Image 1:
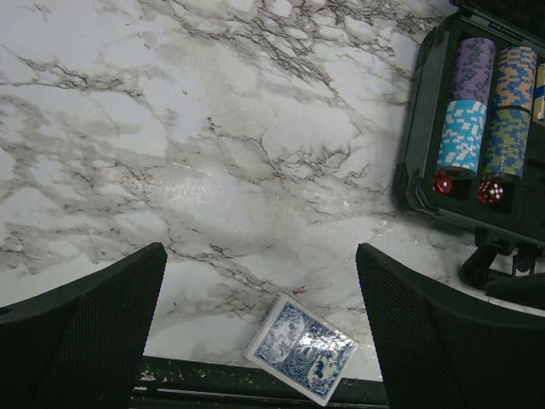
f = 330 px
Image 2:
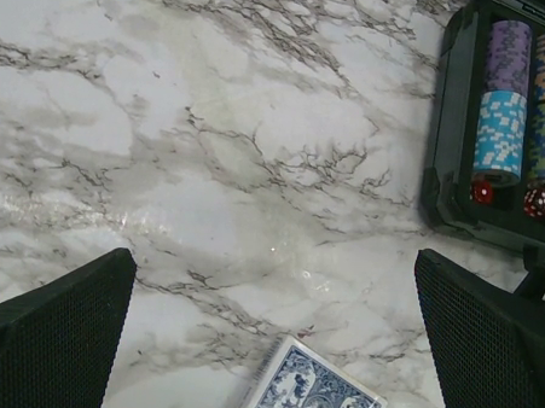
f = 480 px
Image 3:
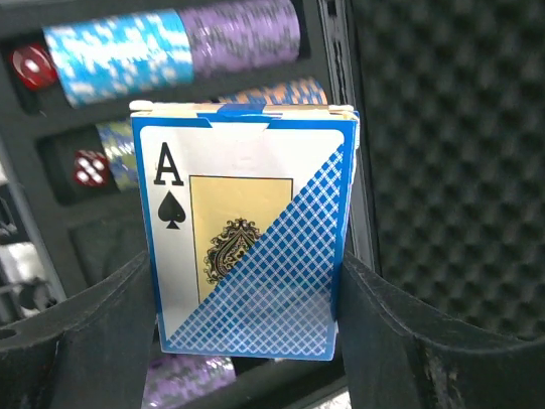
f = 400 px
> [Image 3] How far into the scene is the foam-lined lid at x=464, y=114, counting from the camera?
Looks like 27.0 cm.
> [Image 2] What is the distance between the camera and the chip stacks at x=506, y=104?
About 35.6 cm from the camera.
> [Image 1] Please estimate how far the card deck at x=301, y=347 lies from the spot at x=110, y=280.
approx 23.6 cm
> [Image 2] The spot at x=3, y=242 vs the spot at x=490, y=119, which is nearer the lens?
The spot at x=3, y=242 is in front.
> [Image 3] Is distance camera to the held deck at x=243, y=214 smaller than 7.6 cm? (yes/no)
No
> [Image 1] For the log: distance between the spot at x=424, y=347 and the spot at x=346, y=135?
Roughly 29.4 cm.
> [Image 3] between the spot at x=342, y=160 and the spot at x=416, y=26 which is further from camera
The spot at x=416, y=26, by depth.
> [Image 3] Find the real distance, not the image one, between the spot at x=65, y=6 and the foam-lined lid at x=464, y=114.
They're about 25.0 cm apart.
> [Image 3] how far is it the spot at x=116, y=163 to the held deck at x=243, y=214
My estimate is 11.8 cm.
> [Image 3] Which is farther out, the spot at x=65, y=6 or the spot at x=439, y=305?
The spot at x=439, y=305 is the farther one.
